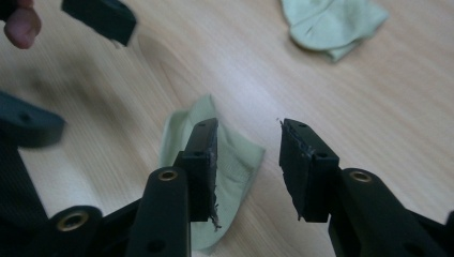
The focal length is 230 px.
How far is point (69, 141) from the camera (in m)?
0.172
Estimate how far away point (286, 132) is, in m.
0.099
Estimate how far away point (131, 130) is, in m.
0.177
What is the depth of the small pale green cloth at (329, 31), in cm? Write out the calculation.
True size ≈ 7.0 cm
Edges: (290, 31), (375, 31)
Size in pixels = 375 - 290 = 85 px
Depth = focal length · true size / size in pixels = 230 · 7.0 / 85 = 18.9 cm
